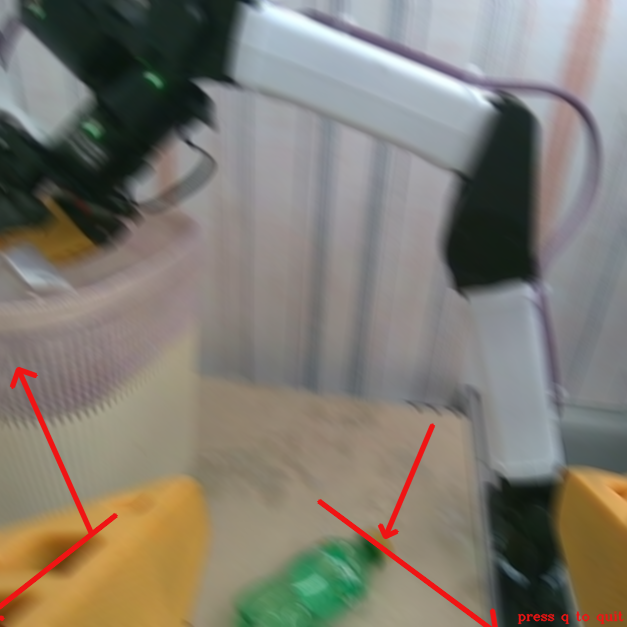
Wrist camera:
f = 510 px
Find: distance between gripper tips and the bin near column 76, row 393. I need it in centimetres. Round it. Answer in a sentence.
Distance is 36cm.
